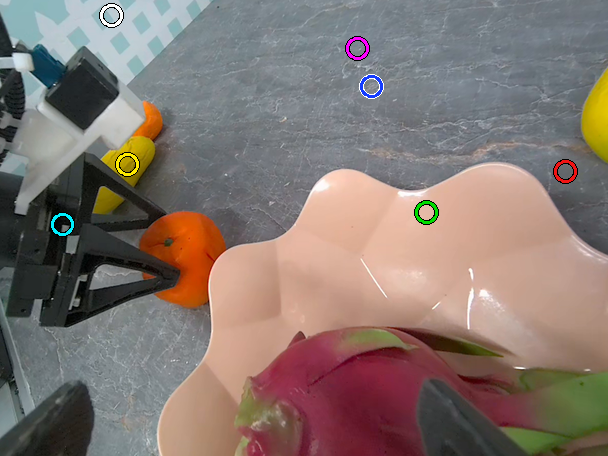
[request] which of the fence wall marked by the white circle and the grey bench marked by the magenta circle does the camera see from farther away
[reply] the fence wall
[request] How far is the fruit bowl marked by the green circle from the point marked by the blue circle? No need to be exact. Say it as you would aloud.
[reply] eight inches
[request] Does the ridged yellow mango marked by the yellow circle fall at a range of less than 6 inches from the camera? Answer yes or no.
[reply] no
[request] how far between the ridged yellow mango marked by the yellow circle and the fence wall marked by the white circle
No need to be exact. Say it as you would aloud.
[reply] sixteen inches
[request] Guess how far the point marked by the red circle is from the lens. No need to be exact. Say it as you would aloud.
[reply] eleven inches
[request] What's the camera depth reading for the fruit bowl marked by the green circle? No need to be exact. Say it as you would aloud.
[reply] nine inches
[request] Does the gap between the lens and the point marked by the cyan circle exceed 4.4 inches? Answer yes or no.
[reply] yes
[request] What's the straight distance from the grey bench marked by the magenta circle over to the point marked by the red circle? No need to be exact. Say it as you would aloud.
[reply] ten inches
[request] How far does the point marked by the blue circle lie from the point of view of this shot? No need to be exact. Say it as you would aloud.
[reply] fifteen inches
